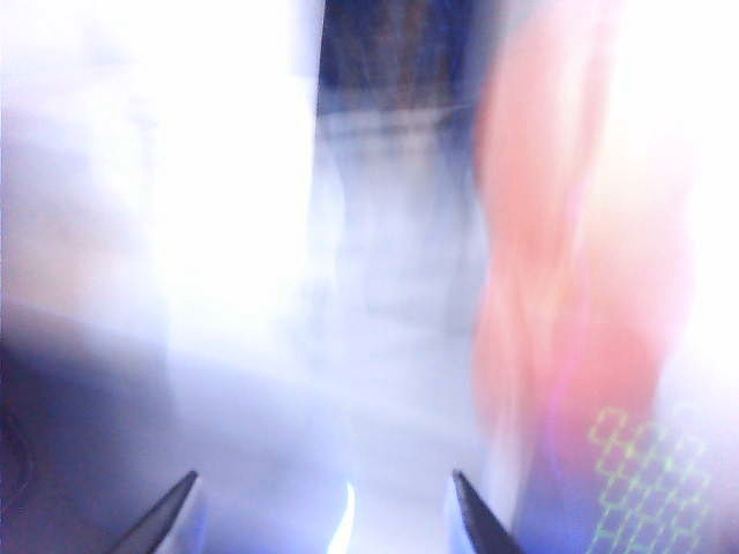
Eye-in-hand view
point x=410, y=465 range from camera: 20.6 cm
